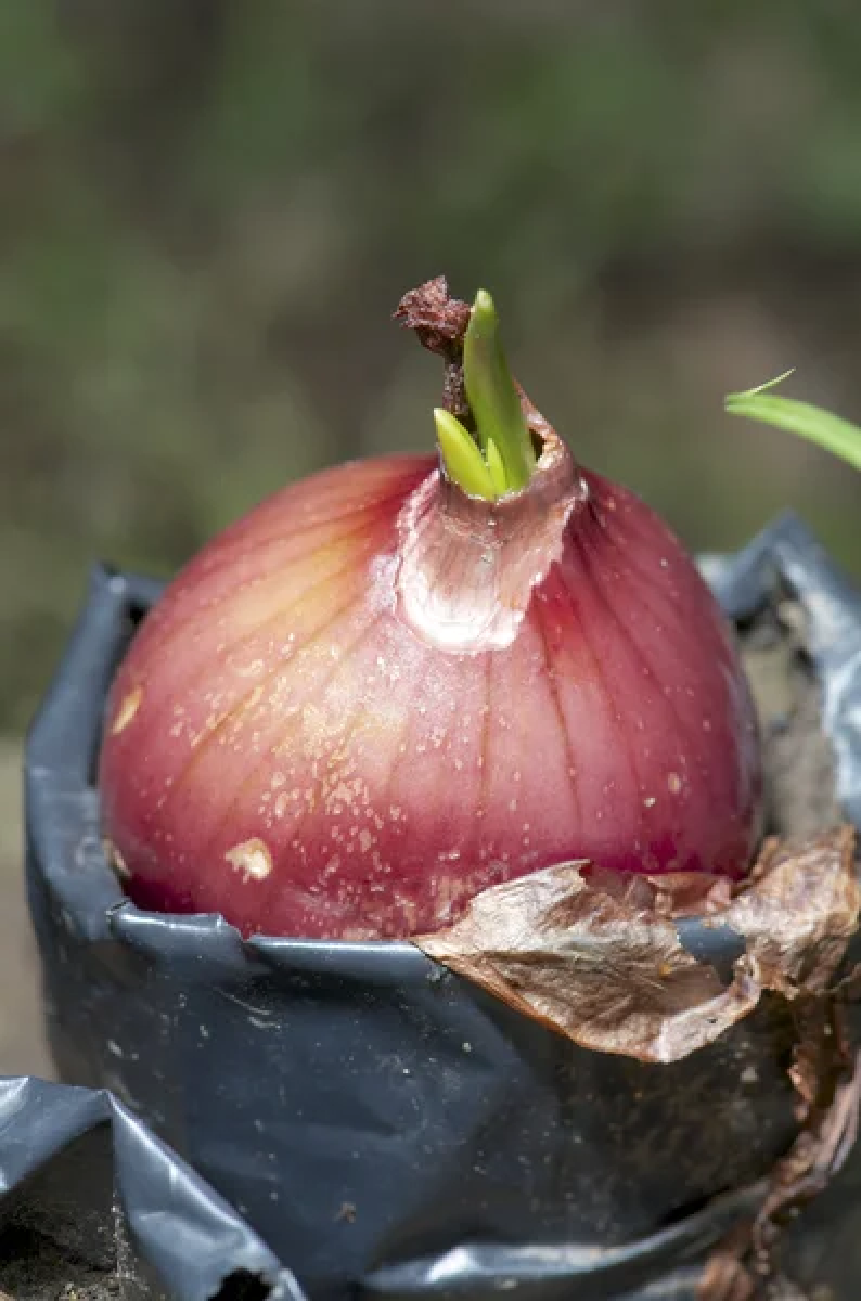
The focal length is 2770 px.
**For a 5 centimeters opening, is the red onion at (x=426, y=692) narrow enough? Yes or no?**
no

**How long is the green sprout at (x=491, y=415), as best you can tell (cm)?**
roughly 2.4 centimeters

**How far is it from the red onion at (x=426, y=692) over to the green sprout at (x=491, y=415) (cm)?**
roughly 3.2 centimeters

